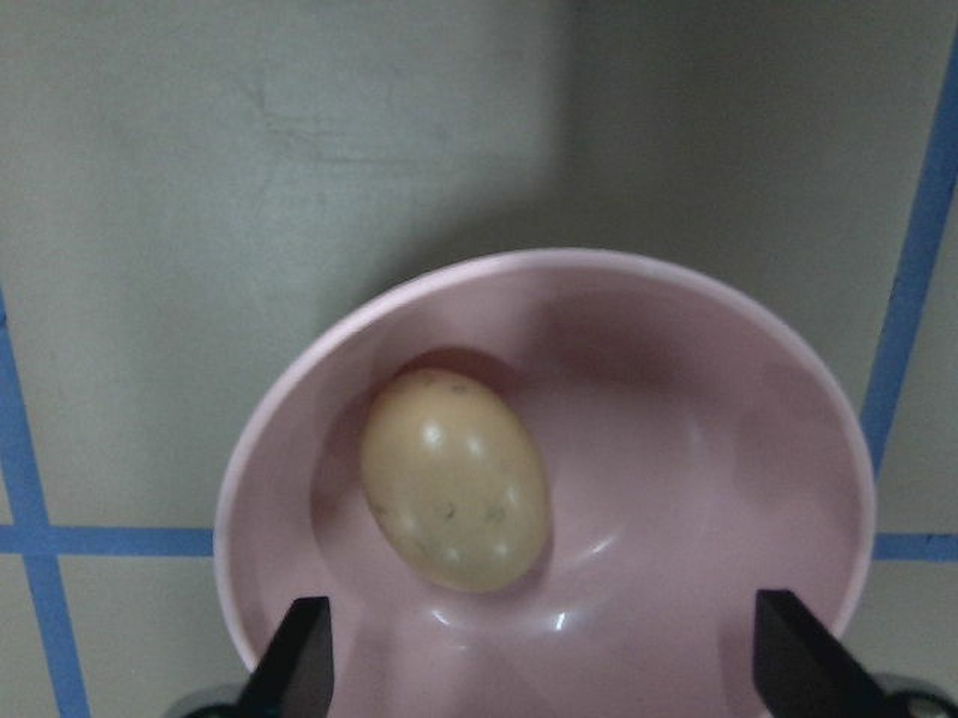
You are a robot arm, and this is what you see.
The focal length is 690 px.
Please report the up or down distance, in the wrist camera image, between the gripper's pointing line and the small pink bowl @ (699, 440). Looks like 3.6 cm up.
Please report the up or down distance, in the wrist camera image, between the gripper's pointing line and the egg @ (454, 474). Looks like 3.3 cm up.
Along the approach direction, how far must the gripper still advance to reach the small pink bowl @ (699, 440)? Around 1.9 cm to go.
